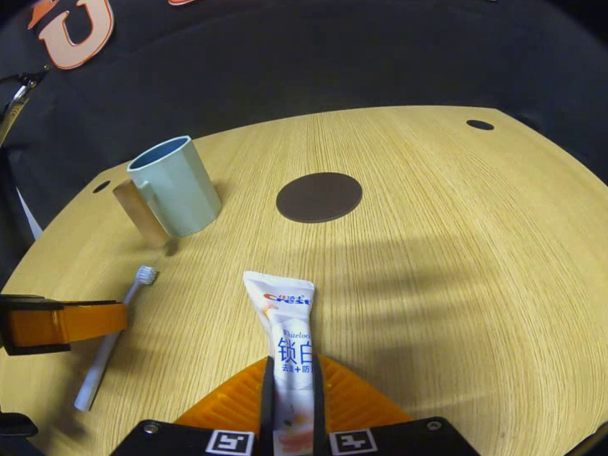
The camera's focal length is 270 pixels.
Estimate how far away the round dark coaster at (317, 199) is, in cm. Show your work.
Actual span ≈ 8.9 cm
Edge pixels: (277, 197), (361, 197)
Span in pixels = 361 − 277 = 84 px
Distance from the camera = focal length × actual span / span in pixels = 270 × 8.9 / 84 = 28.6 cm
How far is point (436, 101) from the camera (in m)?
0.416
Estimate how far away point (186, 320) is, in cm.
19.5
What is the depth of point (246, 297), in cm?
20.0
